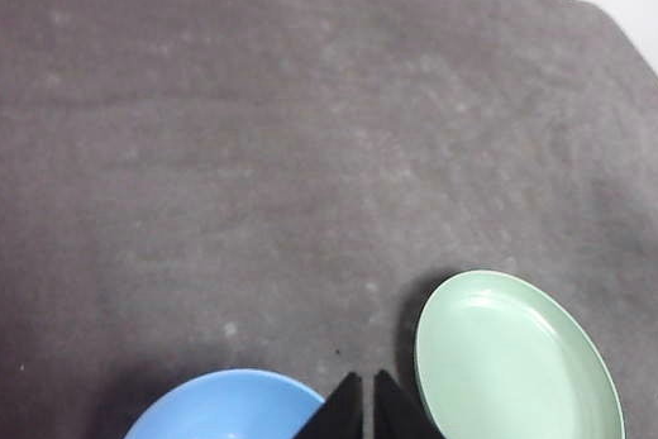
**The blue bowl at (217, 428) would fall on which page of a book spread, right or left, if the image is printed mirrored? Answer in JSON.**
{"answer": "right"}

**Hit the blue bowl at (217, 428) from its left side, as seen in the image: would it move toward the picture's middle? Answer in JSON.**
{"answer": "yes"}

